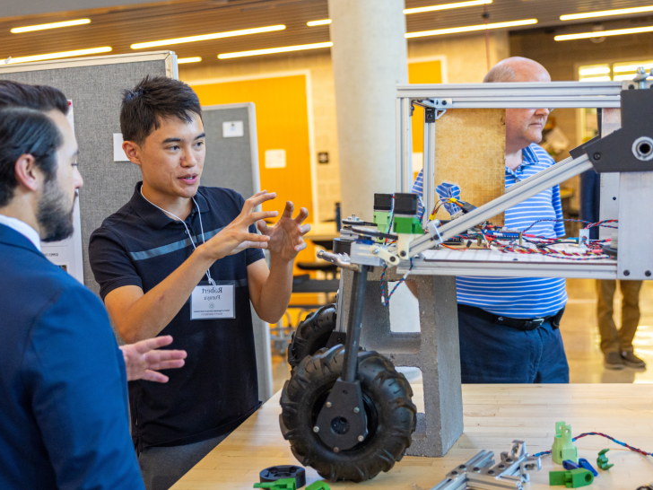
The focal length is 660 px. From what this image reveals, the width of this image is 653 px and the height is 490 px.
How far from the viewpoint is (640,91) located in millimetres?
1053

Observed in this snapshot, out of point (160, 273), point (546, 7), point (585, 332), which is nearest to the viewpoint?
point (160, 273)

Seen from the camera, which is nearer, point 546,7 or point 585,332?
point 585,332

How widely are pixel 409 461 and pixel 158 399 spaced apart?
59 centimetres

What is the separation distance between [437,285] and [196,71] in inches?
294

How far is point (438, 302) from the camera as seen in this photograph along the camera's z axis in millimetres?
1269

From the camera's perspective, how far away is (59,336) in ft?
2.50

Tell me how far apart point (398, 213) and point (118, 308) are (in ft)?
2.21

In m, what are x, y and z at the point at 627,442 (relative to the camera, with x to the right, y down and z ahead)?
(0.56, 0.37, 1.26)

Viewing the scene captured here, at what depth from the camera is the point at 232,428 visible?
1.53 meters

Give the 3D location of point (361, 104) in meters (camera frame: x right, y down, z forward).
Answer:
(0.18, -0.74, 3.48)

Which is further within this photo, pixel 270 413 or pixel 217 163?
pixel 217 163

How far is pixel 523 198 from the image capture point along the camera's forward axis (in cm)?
113

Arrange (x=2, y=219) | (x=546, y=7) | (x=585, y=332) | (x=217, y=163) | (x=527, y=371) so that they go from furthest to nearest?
(x=546, y=7)
(x=585, y=332)
(x=217, y=163)
(x=527, y=371)
(x=2, y=219)

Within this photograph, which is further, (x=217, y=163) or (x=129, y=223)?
(x=217, y=163)

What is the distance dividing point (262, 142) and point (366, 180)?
4672mm

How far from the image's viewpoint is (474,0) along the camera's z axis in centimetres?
600

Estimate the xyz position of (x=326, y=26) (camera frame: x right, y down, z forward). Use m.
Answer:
(-0.01, -2.22, 6.67)

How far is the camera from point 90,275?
6.78 feet

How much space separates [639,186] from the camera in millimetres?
1062

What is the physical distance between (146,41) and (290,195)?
2402mm

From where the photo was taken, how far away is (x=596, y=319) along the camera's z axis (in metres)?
5.86

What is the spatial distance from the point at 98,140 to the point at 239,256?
2.37 ft
